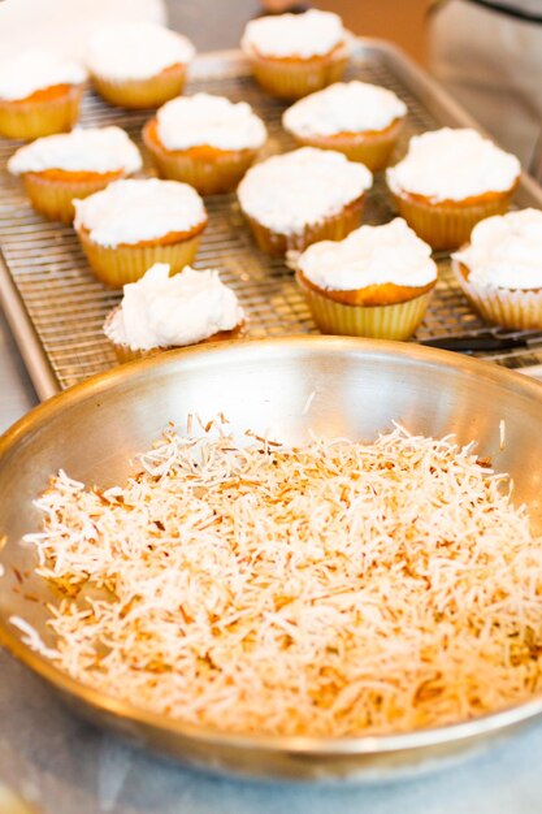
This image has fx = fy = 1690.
Please, the length of the white frosting swirl at 173,310, in m? No need to be exact. I'd put the white frosting swirl at 173,310 at 0.07 m.
open gripper how much for the cupcake at 369,282, in m? No need to be exact. Close to 0.07 m.
From this vantage point, how far off is the cupcake at 369,282, in m? No need to be exact. I'd estimate 0.89 m.
